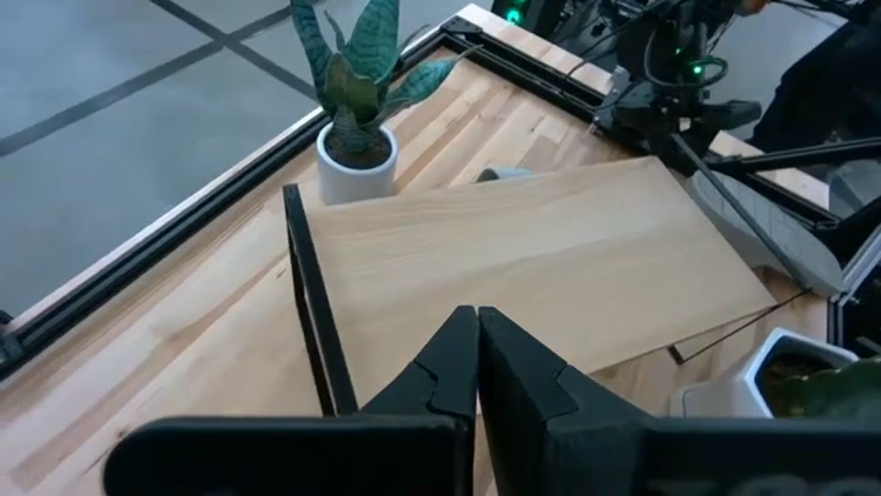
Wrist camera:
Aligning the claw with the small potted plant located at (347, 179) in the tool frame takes 120mm to the left and 41mm down.
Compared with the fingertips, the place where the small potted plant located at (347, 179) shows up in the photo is higher.
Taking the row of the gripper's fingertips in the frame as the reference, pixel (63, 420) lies below it.
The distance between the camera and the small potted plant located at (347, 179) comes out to 506mm.
